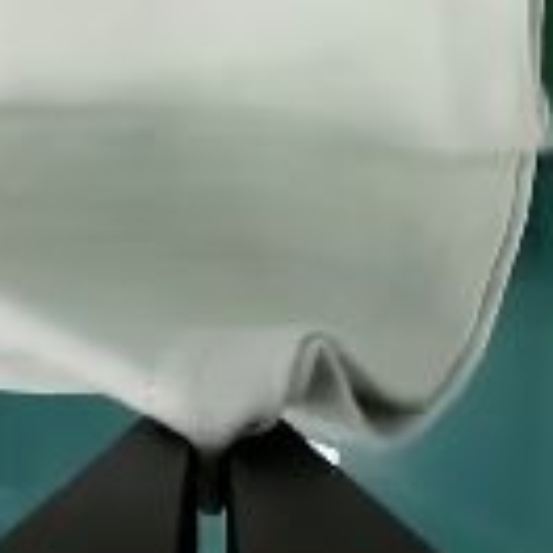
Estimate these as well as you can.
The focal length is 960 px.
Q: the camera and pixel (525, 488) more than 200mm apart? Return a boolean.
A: true
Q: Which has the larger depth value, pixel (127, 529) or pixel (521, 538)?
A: pixel (521, 538)
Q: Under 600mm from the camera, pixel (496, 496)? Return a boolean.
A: true
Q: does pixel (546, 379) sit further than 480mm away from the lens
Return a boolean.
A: false
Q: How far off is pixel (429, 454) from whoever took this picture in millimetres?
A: 277mm
